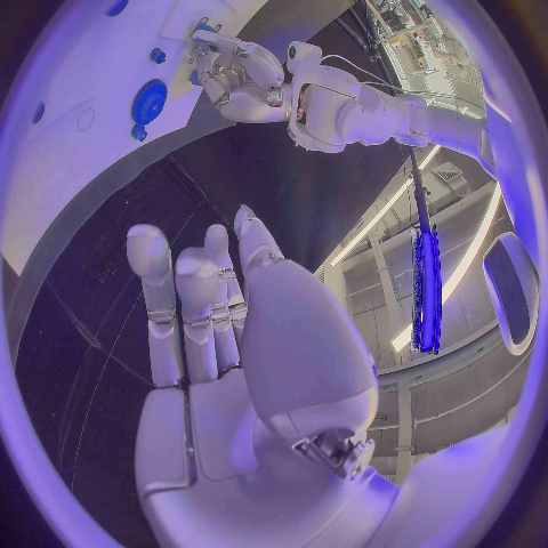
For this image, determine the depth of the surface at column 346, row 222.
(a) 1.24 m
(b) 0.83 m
a
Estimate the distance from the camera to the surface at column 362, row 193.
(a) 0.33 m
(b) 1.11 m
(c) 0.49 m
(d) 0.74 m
b
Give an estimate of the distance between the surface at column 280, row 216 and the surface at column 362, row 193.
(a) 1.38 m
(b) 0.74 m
b
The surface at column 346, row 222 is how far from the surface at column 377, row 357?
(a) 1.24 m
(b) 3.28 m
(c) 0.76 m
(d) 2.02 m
d
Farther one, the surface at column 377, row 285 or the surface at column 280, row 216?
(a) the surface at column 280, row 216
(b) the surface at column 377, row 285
b
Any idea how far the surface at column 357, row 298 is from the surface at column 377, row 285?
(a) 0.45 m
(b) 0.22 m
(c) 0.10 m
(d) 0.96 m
a
